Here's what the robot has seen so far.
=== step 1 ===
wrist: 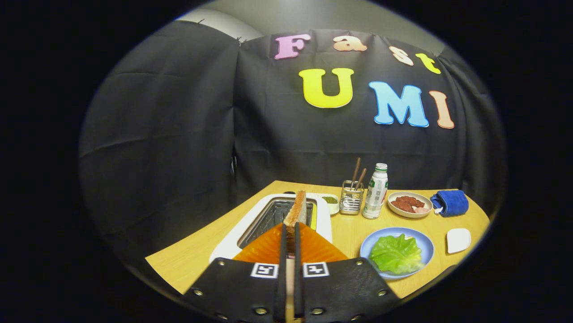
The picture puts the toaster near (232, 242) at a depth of 5.1 in.
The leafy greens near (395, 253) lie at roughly 7.8 in from the camera.
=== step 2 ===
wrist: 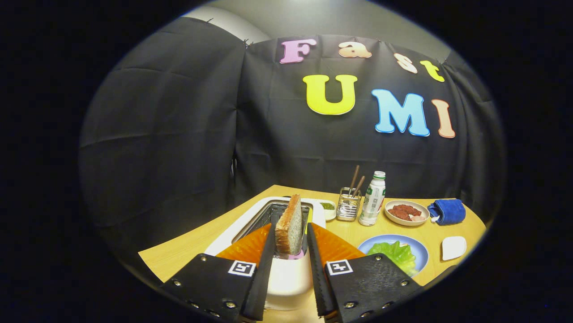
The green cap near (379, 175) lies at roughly 15.1 in from the camera.
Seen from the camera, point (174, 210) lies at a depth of 23.2 in.
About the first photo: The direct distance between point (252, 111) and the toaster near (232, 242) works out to 34.6 in.
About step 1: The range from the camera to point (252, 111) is 32.8 in.
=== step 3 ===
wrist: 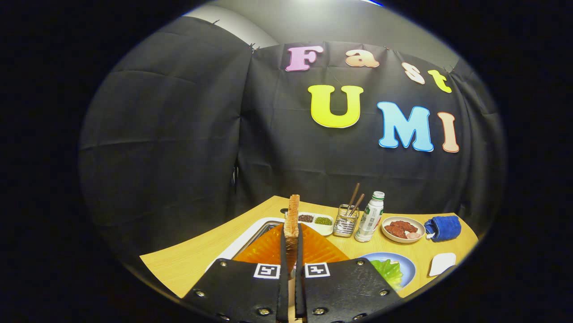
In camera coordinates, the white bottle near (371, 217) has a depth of 14.9 in.
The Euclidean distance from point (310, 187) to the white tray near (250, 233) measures 24.6 in.
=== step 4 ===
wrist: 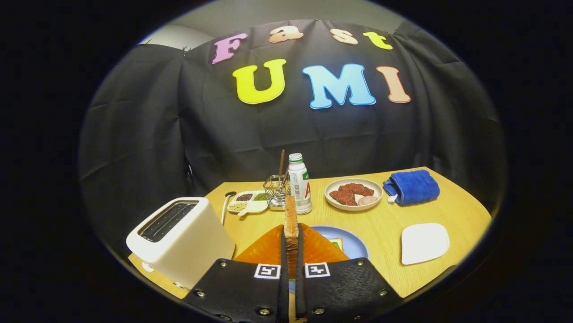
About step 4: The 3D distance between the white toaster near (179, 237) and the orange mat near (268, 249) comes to 5.9 in.
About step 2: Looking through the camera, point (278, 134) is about 33.0 in away.
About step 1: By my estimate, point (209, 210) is 31.2 in from the camera.
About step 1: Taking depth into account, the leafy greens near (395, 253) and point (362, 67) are 40.1 in apart.
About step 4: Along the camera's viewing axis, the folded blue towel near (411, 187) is 13.7 in out.
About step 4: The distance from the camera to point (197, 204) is 8.9 in.
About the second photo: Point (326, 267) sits 2.4 in from the camera.
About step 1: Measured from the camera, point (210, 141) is 30.0 in away.
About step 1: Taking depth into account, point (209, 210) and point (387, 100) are 51.8 in apart.
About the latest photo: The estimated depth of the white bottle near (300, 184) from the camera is 16.0 in.
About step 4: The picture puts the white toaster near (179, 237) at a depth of 5.2 in.
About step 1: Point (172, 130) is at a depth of 21.1 in.
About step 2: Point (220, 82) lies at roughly 27.6 in from the camera.
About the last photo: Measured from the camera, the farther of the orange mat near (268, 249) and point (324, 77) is point (324, 77).
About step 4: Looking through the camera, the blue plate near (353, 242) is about 10.0 in away.
